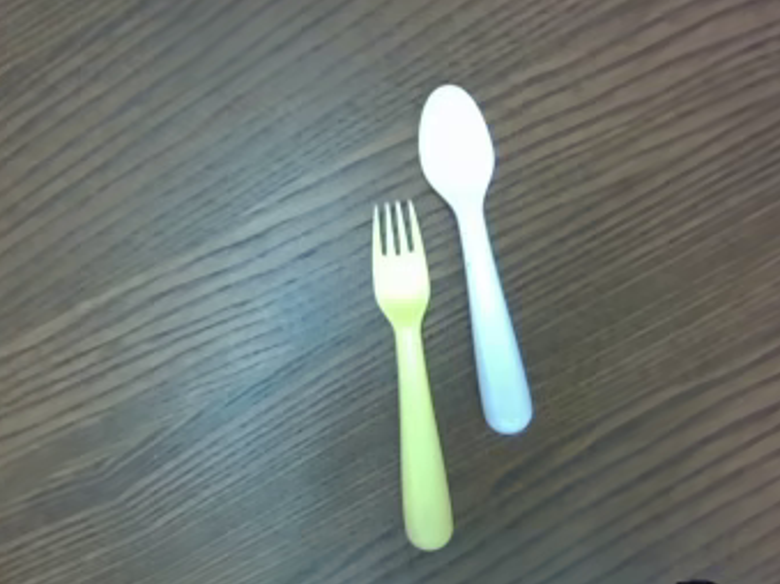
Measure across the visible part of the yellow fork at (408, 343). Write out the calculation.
True size: about 16.2 cm
Edge pixels: (391, 206), (435, 548)
Apparent size = sqrt((435 - 391)^2 + (548 - 206)^2) = 345 px
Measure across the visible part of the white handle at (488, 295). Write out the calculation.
True size: about 10.5 cm
Edge pixels: (474, 208), (511, 432)
Apparent size = sqrt((511 - 474)^2 + (432 - 208)^2) = 227 px
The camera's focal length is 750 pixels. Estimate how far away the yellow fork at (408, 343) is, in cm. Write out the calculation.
Distance = focal length * true size / apparent size = 750 * 16.2 / 345 = 35.2 cm
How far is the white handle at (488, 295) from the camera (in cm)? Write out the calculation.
Distance = focal length * true size / apparent size = 750 * 10.5 / 227 = 34.7 cm
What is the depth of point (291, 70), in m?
0.36
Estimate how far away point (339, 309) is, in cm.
35.5
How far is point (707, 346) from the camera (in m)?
0.34
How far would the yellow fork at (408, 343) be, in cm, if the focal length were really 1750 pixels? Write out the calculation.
Distance = focal length * true size / apparent size = 1750 * 16.2 / 345 = 82.2 cm
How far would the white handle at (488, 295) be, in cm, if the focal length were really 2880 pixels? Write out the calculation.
Distance = focal length * true size / apparent size = 2880 * 10.5 / 227 = 133.2 cm
